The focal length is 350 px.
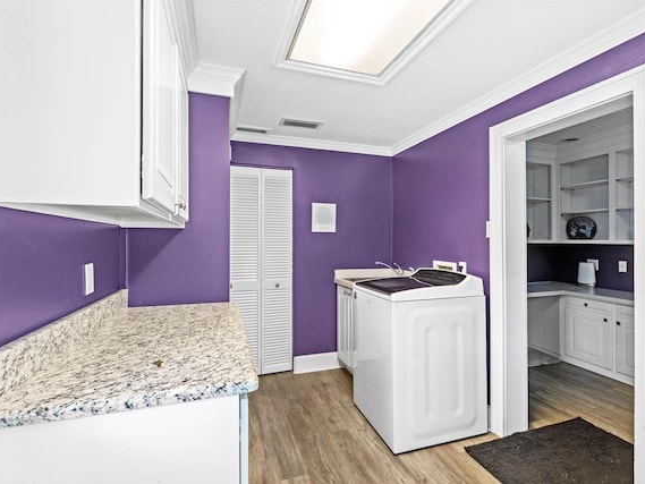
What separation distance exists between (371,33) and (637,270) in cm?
162

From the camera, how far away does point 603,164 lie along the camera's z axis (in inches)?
137

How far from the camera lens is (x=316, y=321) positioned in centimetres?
348

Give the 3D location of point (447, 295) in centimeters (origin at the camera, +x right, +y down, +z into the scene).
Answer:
(79, 34, 219)

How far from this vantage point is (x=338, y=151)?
353 cm

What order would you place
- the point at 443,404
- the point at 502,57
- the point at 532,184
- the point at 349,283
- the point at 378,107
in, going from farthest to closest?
the point at 532,184, the point at 349,283, the point at 378,107, the point at 443,404, the point at 502,57

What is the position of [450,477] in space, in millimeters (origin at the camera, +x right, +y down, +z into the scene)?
(693, 1271, 1871)

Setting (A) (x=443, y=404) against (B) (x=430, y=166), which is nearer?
(A) (x=443, y=404)

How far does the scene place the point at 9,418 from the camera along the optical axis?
0.78m

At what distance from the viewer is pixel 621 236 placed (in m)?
3.15

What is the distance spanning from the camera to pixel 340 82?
2175 millimetres

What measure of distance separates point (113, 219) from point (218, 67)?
3.37 ft

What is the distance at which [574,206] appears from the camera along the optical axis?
3.74 meters

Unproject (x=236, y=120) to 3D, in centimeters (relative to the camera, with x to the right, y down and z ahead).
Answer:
(-69, -98, 287)

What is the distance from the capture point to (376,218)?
12.0 feet

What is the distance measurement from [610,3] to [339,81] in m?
1.32

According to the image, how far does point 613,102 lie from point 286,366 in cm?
308

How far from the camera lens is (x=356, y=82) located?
7.11 feet

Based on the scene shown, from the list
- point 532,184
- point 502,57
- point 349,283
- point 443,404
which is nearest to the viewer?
point 502,57

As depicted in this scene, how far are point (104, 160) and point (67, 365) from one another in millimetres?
635

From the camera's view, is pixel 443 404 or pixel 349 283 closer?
pixel 443 404

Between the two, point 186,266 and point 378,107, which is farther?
point 378,107

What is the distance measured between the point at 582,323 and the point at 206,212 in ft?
11.6
